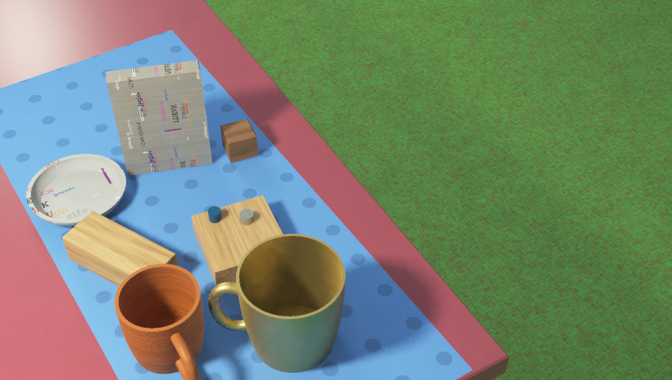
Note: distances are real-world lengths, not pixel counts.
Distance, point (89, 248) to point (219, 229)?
13 cm
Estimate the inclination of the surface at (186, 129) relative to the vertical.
0 deg
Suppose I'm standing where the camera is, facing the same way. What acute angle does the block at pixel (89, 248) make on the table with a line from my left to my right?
32 deg
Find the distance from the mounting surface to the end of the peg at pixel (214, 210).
1 cm
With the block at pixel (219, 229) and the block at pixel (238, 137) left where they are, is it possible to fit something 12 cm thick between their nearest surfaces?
no
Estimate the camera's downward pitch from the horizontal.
45 deg
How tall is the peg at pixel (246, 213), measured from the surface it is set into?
1 cm
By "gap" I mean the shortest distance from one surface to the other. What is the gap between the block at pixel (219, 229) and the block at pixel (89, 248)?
3 cm
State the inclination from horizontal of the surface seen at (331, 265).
88 deg
